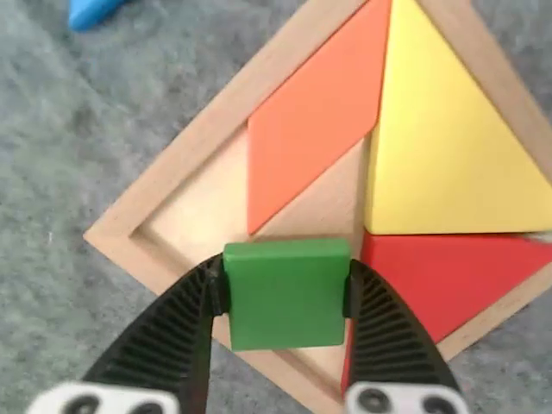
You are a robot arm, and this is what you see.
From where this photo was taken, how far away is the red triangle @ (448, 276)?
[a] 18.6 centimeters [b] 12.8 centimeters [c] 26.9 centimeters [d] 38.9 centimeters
b
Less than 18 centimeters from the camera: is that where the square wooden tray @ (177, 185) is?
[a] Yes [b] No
a
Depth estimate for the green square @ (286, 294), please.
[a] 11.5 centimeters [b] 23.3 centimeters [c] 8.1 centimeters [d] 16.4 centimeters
a
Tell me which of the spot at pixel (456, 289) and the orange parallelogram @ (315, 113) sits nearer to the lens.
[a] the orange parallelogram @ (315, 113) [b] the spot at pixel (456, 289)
a
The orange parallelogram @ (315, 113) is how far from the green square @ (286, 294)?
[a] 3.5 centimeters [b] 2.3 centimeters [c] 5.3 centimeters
c
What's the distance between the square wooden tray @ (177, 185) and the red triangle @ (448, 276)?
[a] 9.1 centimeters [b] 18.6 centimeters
a
